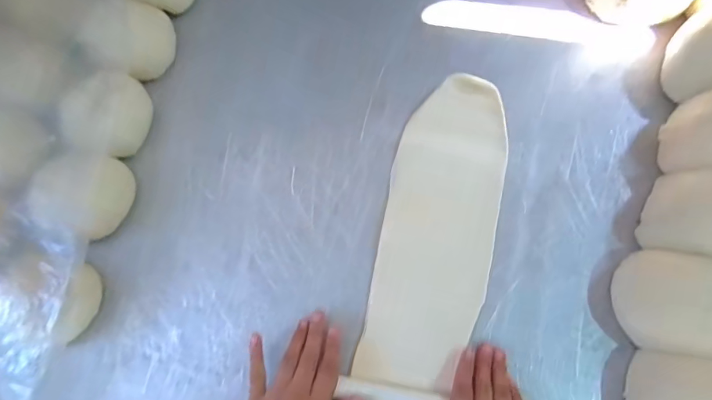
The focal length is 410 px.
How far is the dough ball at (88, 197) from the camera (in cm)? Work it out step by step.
Opposite edges: (27, 195), (135, 195)
Actual size ≈ 11.3 cm
Size in pixels = 135 - 27 = 108 px
Distance from the camera = focal length · actual size / size in pixels = 410 · 11.3 / 108 = 42.9 cm
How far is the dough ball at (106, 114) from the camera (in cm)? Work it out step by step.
Opposite edges: (58, 114), (153, 114)
Actual size ≈ 10.3 cm
Size in pixels = 153 - 58 = 95 px
Distance from the camera = focal length · actual size / size in pixels = 410 · 10.3 / 95 = 44.5 cm
